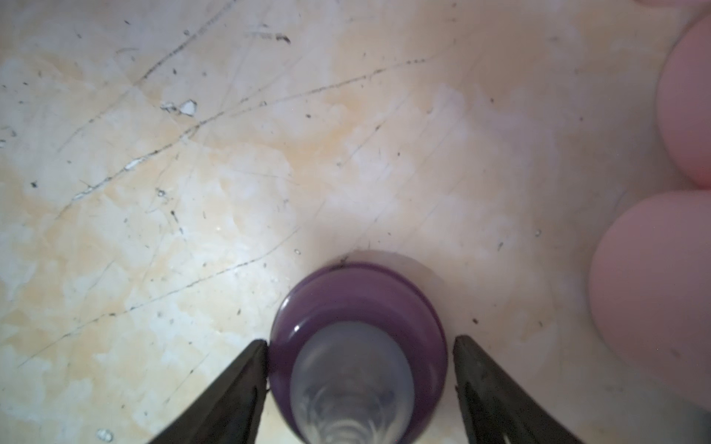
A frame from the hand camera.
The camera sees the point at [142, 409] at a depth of 0.109 meters.
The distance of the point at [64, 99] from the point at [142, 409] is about 0.129 meters.
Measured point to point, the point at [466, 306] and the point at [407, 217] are 0.041 meters apart.
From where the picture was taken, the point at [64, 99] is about 0.106 meters away.
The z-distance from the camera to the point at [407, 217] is 0.100 meters.
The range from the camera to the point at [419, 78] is 0.098 meters.
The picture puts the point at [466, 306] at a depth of 0.100 meters.
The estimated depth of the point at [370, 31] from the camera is 0.098 meters.
